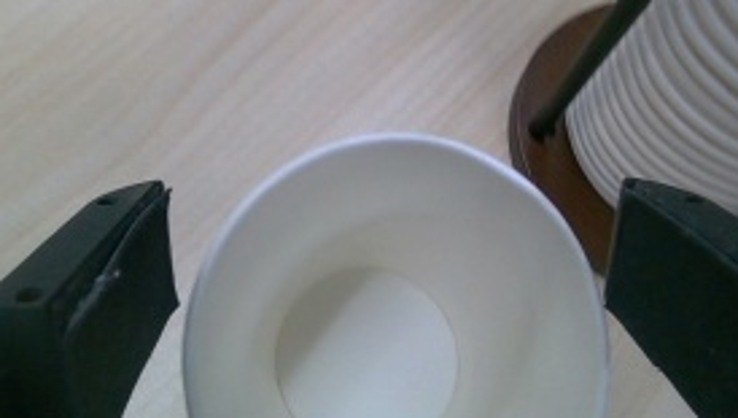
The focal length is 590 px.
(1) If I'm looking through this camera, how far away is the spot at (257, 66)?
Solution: 204 millimetres.
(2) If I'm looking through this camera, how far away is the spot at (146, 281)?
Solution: 85 millimetres.
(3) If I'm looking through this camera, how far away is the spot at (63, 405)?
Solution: 65 millimetres.
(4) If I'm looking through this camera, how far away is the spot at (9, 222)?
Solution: 181 millimetres.
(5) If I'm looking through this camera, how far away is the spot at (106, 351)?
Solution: 73 millimetres.
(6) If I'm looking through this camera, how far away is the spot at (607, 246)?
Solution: 182 millimetres.
